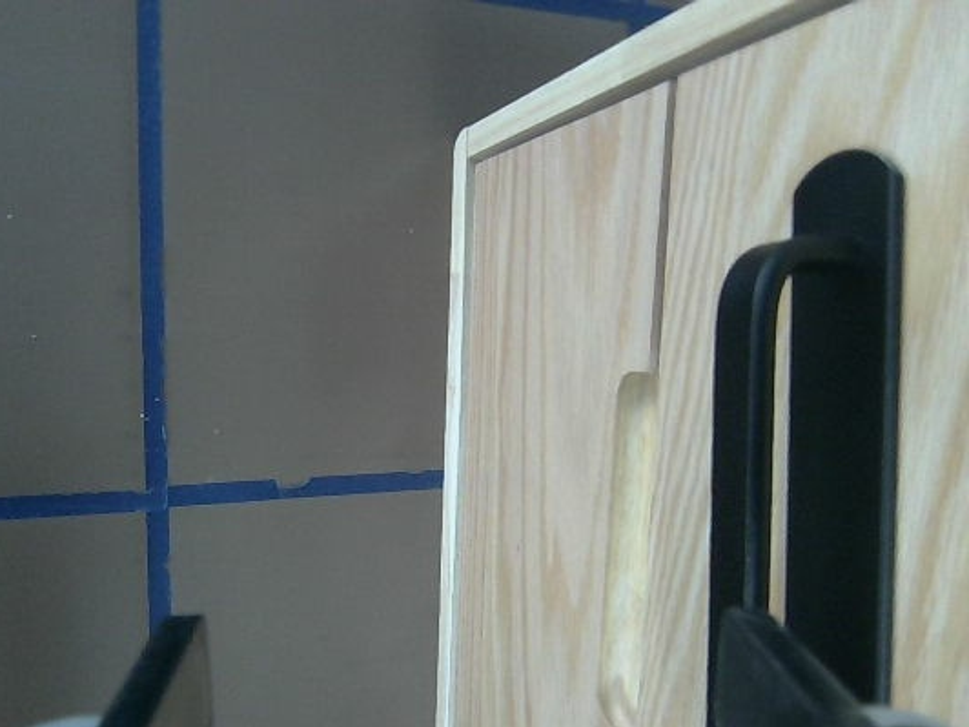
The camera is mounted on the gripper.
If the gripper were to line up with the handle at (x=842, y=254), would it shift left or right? right
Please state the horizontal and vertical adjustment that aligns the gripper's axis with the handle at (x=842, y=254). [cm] 8.5 to the right; 7.1 up
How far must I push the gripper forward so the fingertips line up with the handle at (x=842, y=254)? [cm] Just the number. 4.7
